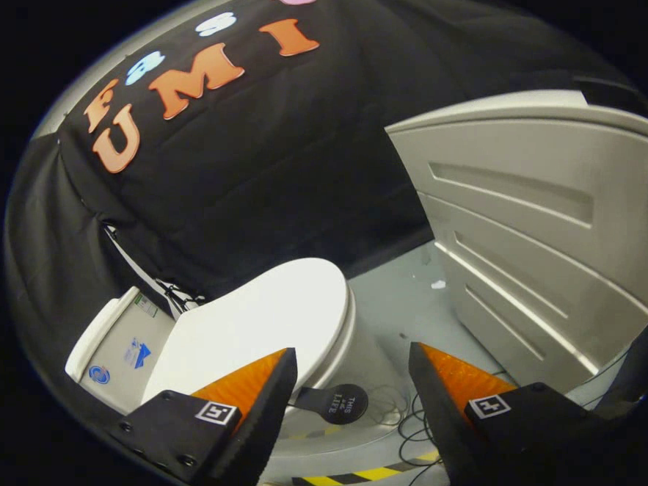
What is the Euclidean distance between the spot at (218, 98) and the grey panelled door seen at (536, 233)? Roughly is fine. Answer: Around 1076 mm.
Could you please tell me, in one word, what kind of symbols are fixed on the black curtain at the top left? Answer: Letters
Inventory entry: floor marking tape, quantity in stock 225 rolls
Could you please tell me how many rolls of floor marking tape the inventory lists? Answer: The inventory lists 225 rolls of floor marking tape.
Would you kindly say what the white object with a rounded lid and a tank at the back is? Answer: A toilet
Could you estimate how far the spot at (218, 98) is from the camera? Roughly is fine. Answer: Around 704 mm.
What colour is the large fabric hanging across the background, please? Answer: The large fabric in the background is black.
Along the viewing direction, how far away is the grey panelled door seen at (536, 233)? Roughly is fine. Answer: Around 141 mm.
